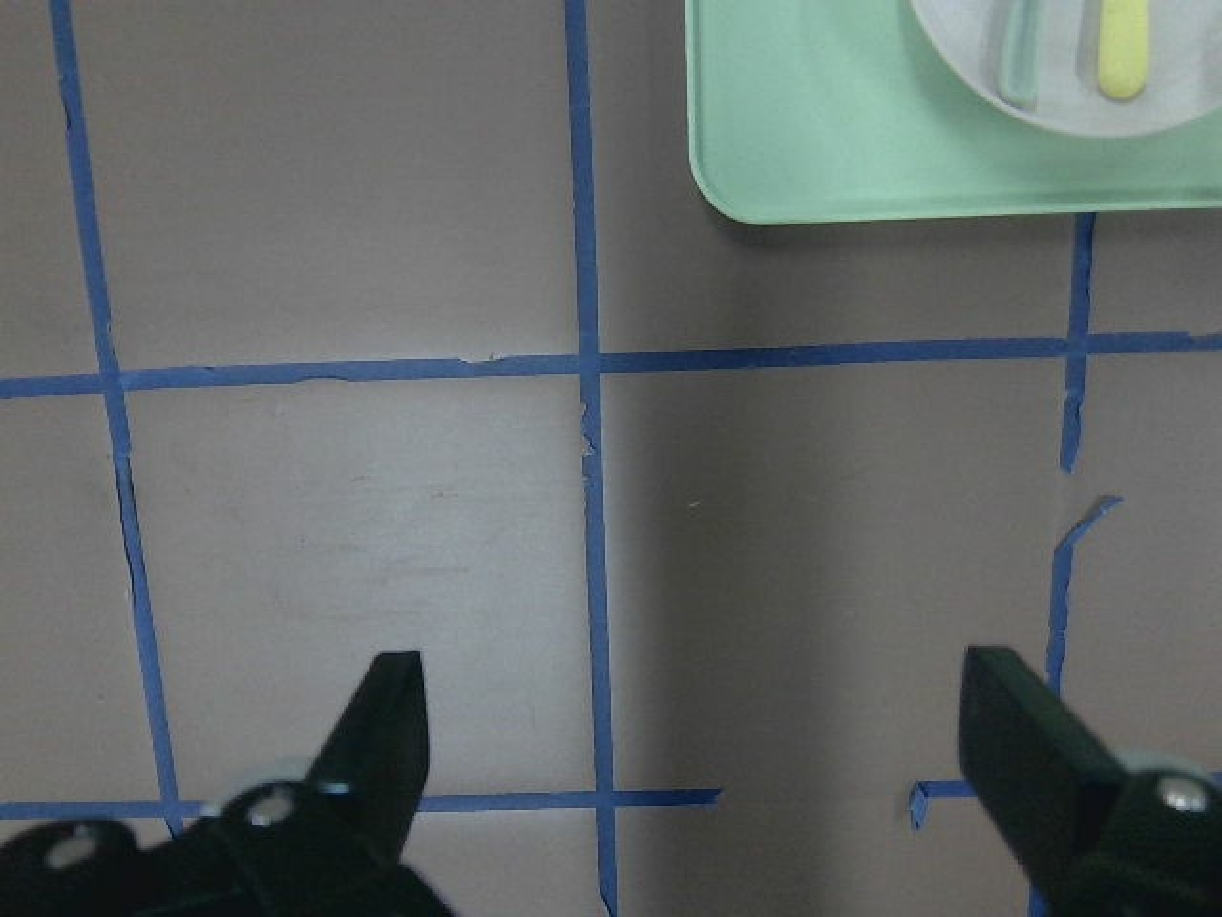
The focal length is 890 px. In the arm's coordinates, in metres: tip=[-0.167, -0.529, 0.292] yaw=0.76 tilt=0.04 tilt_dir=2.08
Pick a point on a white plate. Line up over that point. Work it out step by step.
White plate: pixel (965, 29)
Going straight down, the gripper lands at: (657, 435)
Offset right in the picture ~ 0.144 m
Offset up in the picture ~ 0.188 m
Picture right, in the arm's axes = (cos(yaw), sin(yaw)) = (cos(0.76), sin(0.76)) = (0.725, 0.689)
Picture up, in the arm's axes = (-sin(yaw), cos(yaw)) = (-0.689, 0.725)
Move = offset right * picture right + offset up * picture up = 0.144 * (0.725, 0.689) + 0.188 * (-0.689, 0.725) = (-0.025, 0.236) m
Goal = tip + move = (-0.167, -0.529) + (-0.025, 0.236) = (-0.192, -0.293) m
Distance to move = sqrt((-0.025)**2 + 0.236**2) = 0.237 m
Lined up before the move (within 0.02 m)? 0.237 >= 0.02, so no
